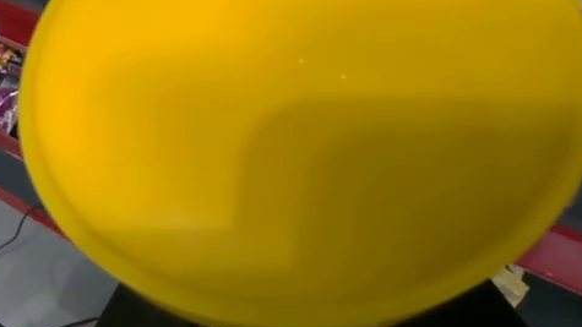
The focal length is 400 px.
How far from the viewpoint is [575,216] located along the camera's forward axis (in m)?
0.27

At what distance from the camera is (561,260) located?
27.5 centimetres

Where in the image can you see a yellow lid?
[314,135]

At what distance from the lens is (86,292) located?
109.8cm

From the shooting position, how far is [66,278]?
1112mm

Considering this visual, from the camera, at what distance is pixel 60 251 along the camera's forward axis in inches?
45.04

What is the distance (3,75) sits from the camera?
0.84m

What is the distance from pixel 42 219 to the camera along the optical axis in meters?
1.14
